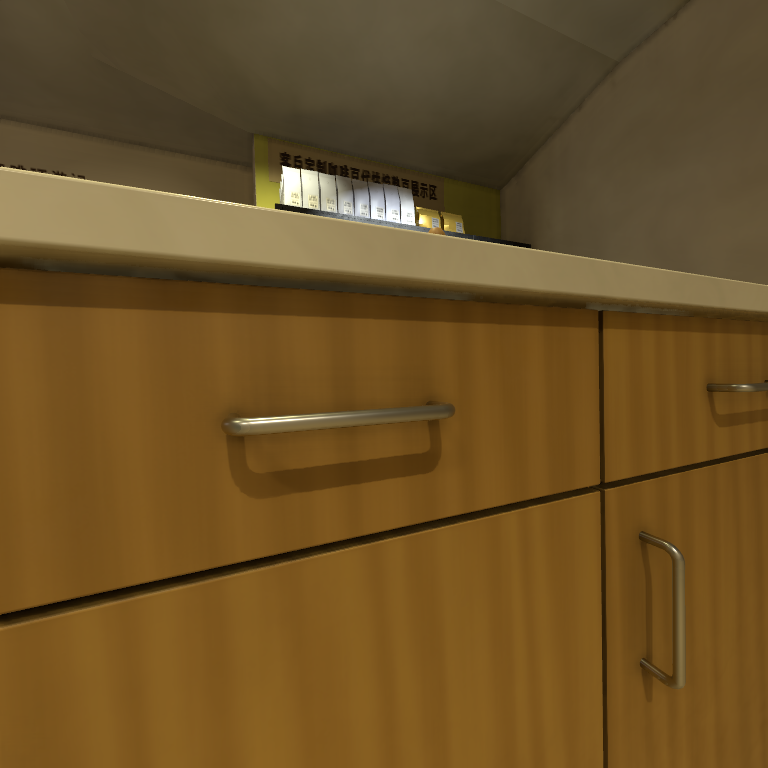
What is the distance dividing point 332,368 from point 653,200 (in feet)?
8.627

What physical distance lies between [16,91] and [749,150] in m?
4.365

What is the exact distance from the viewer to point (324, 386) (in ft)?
0.733

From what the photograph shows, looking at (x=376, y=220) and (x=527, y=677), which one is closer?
(x=527, y=677)

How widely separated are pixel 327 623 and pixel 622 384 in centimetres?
34.8

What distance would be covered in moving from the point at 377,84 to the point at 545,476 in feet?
8.812

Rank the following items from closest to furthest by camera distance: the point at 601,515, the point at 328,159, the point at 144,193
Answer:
the point at 144,193
the point at 601,515
the point at 328,159

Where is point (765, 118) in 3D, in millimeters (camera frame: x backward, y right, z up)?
(-1527, 1782, 1240)

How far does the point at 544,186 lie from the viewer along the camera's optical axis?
2.671 m

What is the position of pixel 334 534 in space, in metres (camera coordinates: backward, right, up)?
(-0.227, -0.034, -0.105)

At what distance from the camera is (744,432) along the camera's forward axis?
0.430 metres

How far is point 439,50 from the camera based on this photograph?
193.9cm

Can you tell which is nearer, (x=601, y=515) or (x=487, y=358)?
(x=487, y=358)

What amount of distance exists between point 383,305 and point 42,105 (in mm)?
3720

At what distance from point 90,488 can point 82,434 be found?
0.030 metres

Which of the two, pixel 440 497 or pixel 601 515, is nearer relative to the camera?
pixel 440 497

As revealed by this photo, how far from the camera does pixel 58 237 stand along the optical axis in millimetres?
154

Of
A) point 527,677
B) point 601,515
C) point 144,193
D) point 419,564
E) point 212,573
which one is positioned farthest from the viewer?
point 601,515

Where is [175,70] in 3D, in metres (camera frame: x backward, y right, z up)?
(-1.948, -1.242, 1.868)

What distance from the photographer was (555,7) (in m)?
1.783

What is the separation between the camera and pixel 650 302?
1.060 feet

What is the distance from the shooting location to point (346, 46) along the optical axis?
187.1 cm

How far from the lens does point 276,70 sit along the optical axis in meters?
1.951
